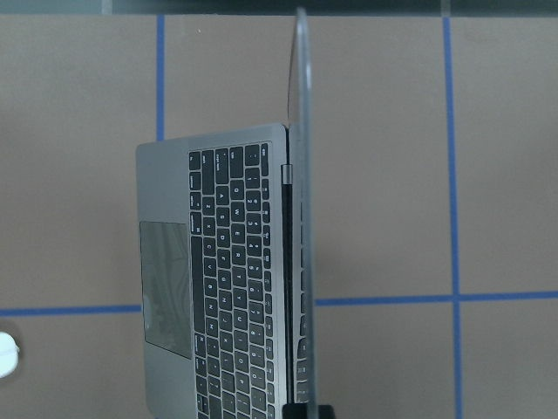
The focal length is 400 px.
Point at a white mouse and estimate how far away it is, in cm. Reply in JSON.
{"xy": [9, 348], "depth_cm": 51.6}
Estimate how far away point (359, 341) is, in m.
0.54
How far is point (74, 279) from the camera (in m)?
0.53
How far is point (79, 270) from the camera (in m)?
0.53
